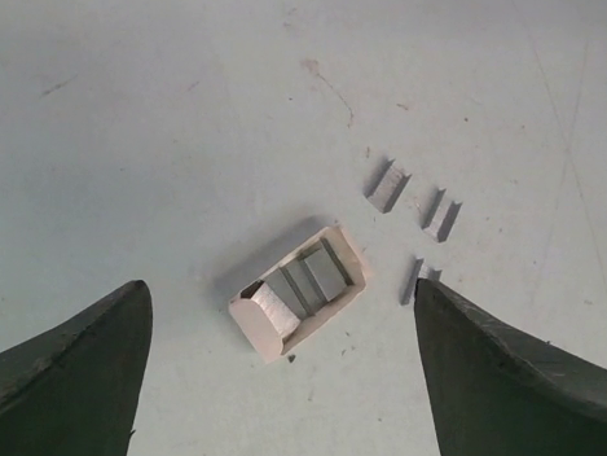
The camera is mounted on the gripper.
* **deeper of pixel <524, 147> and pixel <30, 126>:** Pixel <524, 147>.
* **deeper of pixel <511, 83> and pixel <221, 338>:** Pixel <511, 83>.
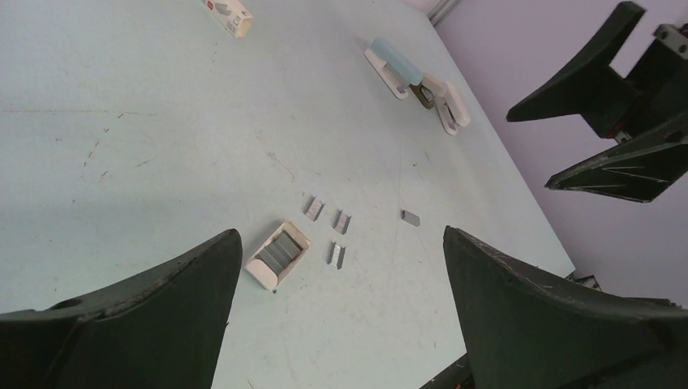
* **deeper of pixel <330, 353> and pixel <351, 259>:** Pixel <351, 259>.
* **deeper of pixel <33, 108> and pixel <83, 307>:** Pixel <33, 108>.
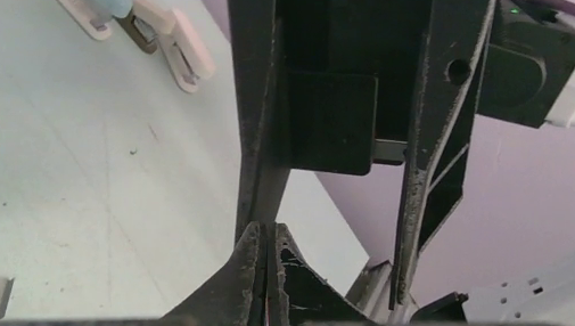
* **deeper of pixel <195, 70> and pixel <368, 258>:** Pixel <368, 258>.
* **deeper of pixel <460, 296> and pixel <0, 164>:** Pixel <460, 296>.
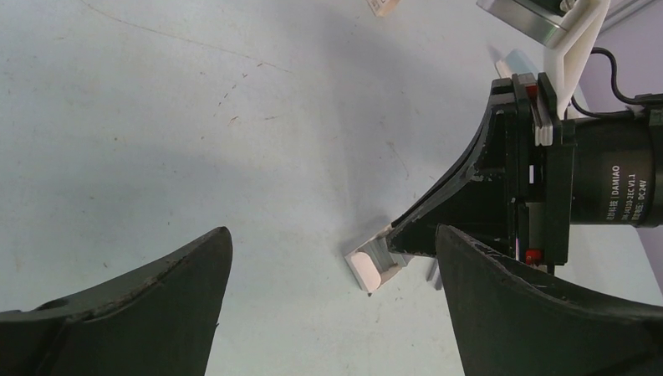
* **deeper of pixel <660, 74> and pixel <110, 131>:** Pixel <660, 74>.
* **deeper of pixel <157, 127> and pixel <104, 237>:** Pixel <157, 127>.
